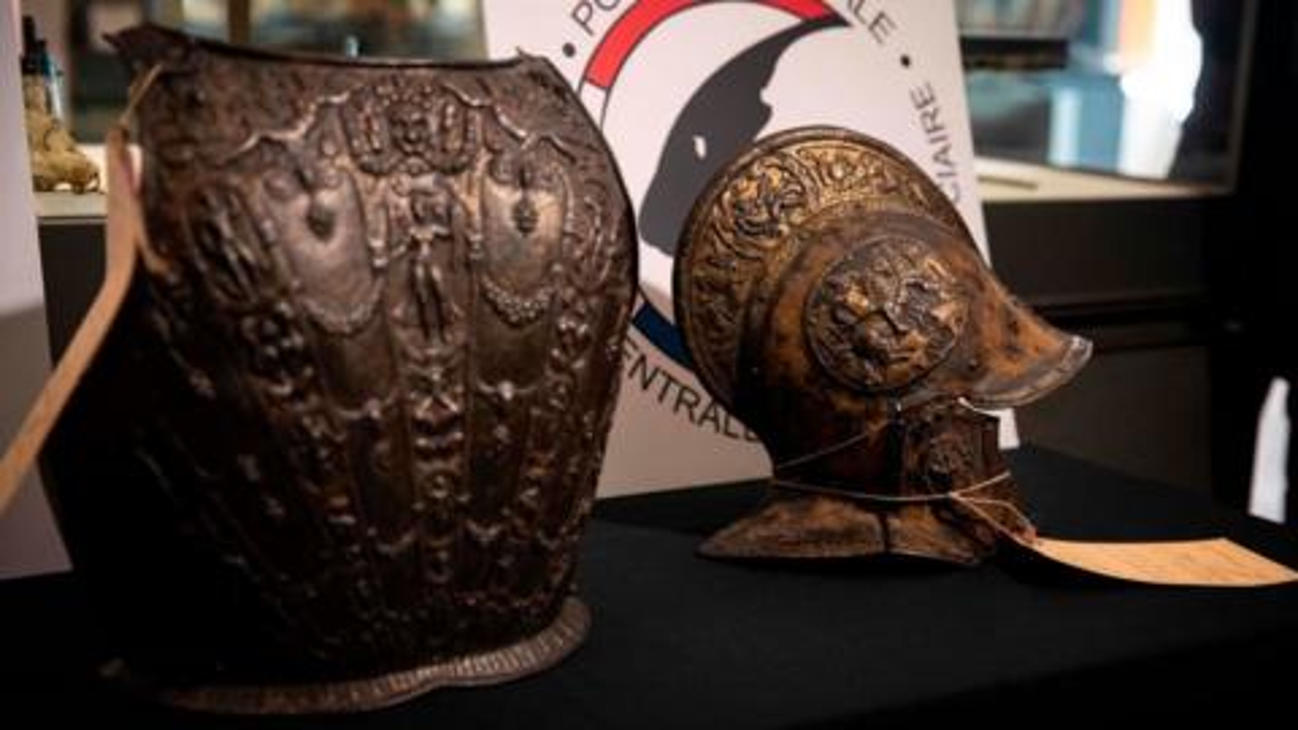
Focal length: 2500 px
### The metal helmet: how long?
1.0 feet

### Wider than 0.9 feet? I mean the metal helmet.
nope

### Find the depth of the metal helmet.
5.6 feet

